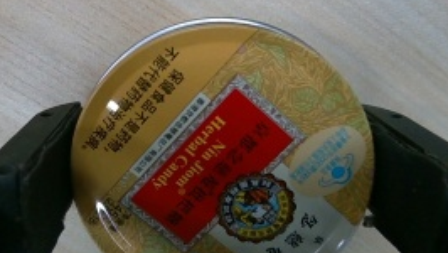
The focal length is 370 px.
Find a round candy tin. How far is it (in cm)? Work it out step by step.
Location: (223, 144)
Endpoints: (73, 160), (373, 160)
Size in pixels = 373 - 73 = 300 px
True size ≈ 6.0 cm
Depth = focal length × true size / size in pixels = 370 × 6.0 / 300 = 7.4 cm
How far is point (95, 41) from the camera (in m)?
0.10
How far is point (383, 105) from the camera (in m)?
0.10
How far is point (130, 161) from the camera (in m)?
0.07
